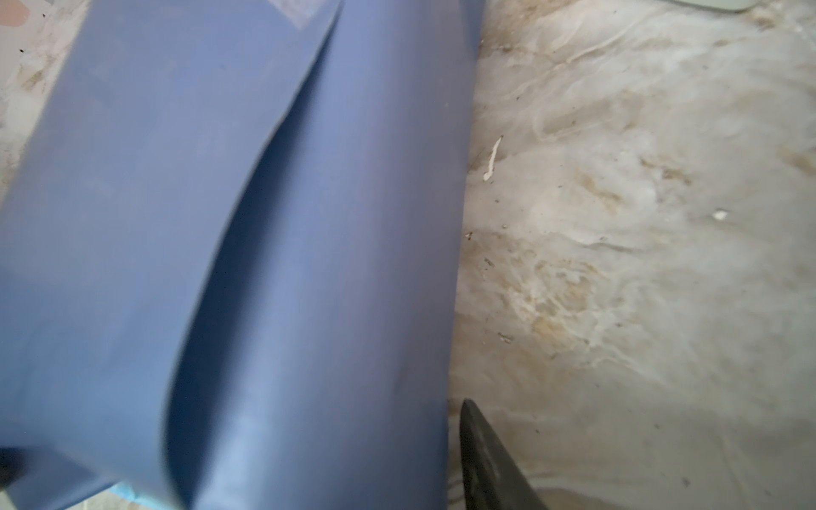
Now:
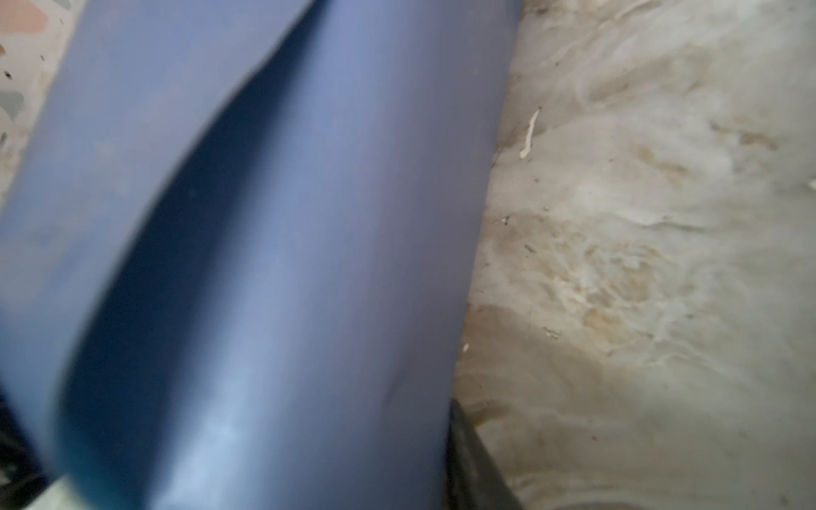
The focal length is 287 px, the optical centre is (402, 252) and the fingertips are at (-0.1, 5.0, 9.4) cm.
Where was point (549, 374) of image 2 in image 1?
[501, 374]
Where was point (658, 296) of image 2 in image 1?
[593, 307]
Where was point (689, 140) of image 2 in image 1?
[623, 172]
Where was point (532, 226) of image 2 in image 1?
[492, 242]
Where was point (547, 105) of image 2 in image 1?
[508, 134]
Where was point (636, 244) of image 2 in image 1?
[578, 261]
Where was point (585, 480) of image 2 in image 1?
[529, 469]
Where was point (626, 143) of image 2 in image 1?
[572, 172]
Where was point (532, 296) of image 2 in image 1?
[489, 304]
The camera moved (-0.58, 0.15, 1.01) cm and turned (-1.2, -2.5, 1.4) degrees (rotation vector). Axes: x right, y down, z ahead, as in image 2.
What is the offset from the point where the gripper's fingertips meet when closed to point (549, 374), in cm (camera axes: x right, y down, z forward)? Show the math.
In image 1: (501, 374)
Lens distortion: small
With the camera's turn undone = (501, 374) rotated by (1.2, 2.5, -1.4) degrees = (517, 366)
Shift in x = 517 - 549 = -32 px
Pixels from centre = 517 - 402 = 115 px
Depth = (focal length * move right - pixels from centre * move ahead) / shift = (287 * (-0.58) - 115 * 1.01) / (-32) = (-166.46 - 116.15) / (-32) = -282.61 / (-32) = 8.8 cm
Right of the camera ~ 4.5 cm
Down from the camera ~ 3.5 cm
From the fingertips = (right, down, depth) - fingertips = (4.5, 3.5, 8.8) - (-0.1, 5.0, 9.4) = (4.6, -1.5, -0.6) cm
Would closing now pinch that exact spot? maybe
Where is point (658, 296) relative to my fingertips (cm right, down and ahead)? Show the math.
In image 1: (593, 307)
Lens distortion: small
With the camera's turn undone = (593, 307) rotated by (1.2, 2.5, -1.4) degrees = (612, 297)
Shift in x = 612 - 658 = -46 px
Pixels from centre = 612 - 402 = 210 px
Depth = (focal length * move right - pixels from centre * move ahead) / shift = (287 * (-0.58) - 210 * 1.01) / (-46) = (-166.46 - 212.1) / (-46) = -378.56 / (-46) = 8.2 cm
Right of the camera = (x - centre x) * depth / focal length = (658 - 402) * 8.2 / 287 = 7.3 cm
Down from the camera = (y - centre y) * depth / focal length = (296 - 252) * 8.2 / 287 = 1.3 cm
From the fingertips = (right, down, depth) - fingertips = (7.3, 1.3, 8.2) - (-0.1, 5.0, 9.4) = (7.4, -3.7, -1.2) cm
Would closing now pinch that exact spot? no
